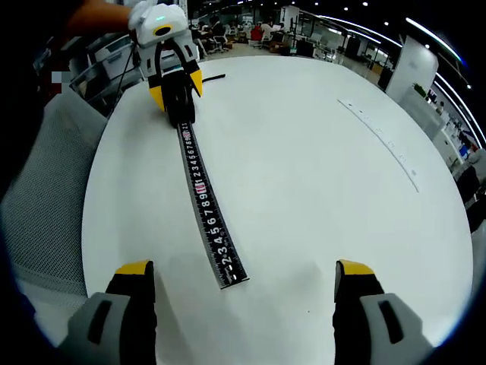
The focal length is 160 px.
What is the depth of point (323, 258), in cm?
13.9
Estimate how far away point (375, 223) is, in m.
0.155
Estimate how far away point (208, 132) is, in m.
0.229
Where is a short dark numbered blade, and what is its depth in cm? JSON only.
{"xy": [223, 258], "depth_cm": 12.8}
